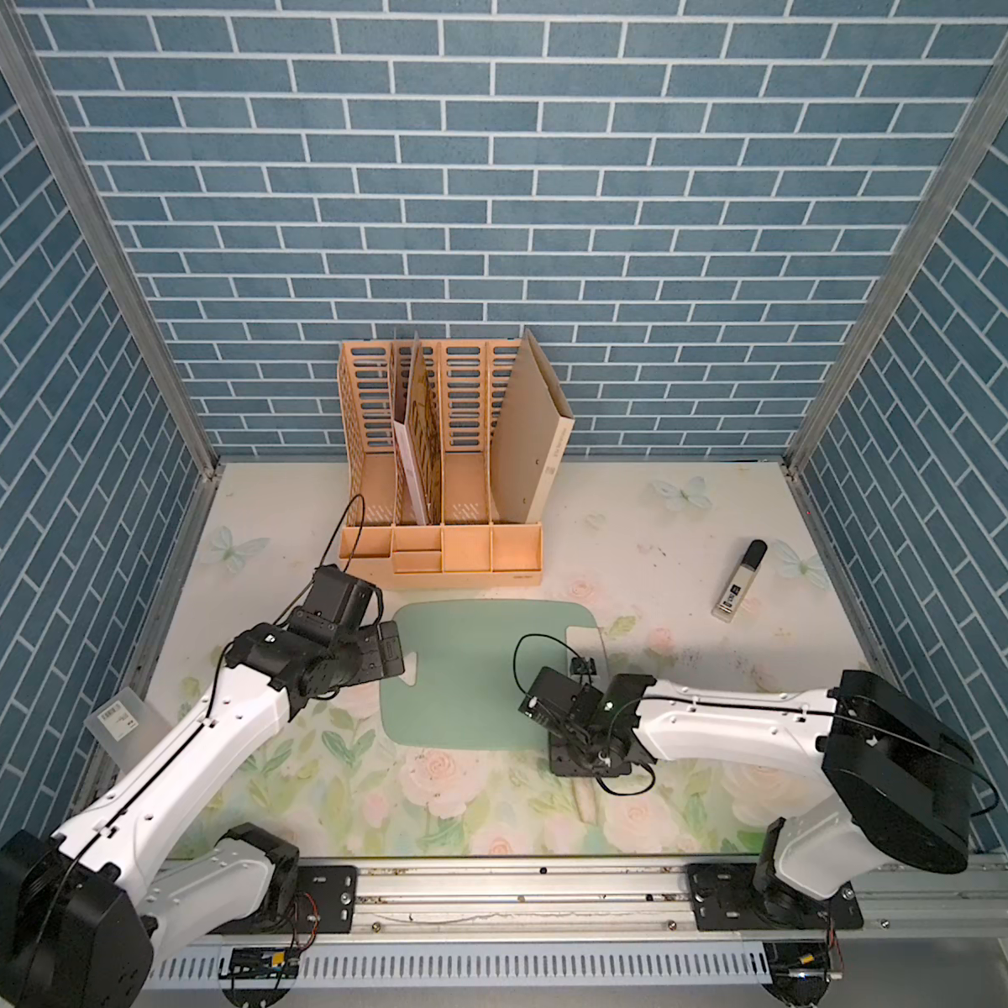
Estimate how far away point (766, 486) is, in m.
1.214
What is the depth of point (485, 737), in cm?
88.8
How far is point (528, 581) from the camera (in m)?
1.034
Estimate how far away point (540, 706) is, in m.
0.694
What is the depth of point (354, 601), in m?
0.644
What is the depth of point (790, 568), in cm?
108.2
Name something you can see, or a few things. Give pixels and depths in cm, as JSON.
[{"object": "wooden file organizer", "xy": [417, 450], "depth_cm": 92.4}, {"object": "book in organizer", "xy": [416, 438], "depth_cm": 91.1}, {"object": "aluminium mounting rail", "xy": [610, 931], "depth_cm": 74.2}]
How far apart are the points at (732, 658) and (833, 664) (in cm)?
15.7
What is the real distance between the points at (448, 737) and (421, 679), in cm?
10.2
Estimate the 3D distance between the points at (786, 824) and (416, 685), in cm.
50.9
